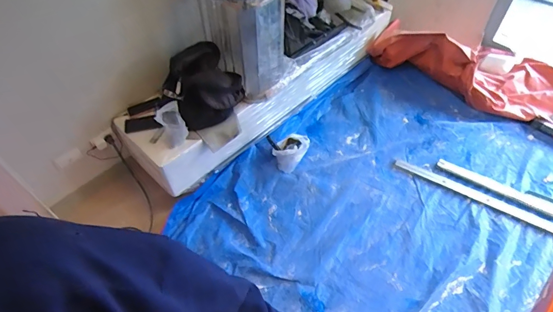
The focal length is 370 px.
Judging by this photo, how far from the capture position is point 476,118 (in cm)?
233.7

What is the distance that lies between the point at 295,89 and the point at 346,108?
49.3 cm

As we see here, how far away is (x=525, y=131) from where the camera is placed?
2271 mm

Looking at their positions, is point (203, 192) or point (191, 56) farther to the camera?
point (203, 192)

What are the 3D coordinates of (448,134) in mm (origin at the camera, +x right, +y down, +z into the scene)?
(1045, -131, 2229)

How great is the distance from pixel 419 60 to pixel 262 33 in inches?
54.45

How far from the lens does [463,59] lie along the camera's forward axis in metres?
2.323

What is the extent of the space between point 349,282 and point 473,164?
1028mm

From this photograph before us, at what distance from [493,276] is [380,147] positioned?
85.4 cm

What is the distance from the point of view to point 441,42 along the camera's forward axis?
2.320 meters

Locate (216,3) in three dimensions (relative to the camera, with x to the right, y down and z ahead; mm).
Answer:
(-275, -697, 1686)

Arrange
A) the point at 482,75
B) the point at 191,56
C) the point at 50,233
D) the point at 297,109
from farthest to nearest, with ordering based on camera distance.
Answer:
the point at 482,75
the point at 297,109
the point at 191,56
the point at 50,233

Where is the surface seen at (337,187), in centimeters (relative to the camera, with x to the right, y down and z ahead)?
(34.2, 17.7, 204.9)

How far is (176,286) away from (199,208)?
168.6 centimetres

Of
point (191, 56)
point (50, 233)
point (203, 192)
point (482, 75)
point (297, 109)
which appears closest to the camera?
point (50, 233)

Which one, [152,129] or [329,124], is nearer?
[152,129]

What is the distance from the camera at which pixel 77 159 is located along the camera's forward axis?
1830 mm

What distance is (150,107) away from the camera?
1782mm

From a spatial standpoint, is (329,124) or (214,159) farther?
(329,124)

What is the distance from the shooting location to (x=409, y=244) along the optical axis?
1.810 m

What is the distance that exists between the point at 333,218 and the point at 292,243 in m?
0.267

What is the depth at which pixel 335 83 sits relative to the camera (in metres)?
2.402

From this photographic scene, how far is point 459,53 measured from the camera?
2306mm
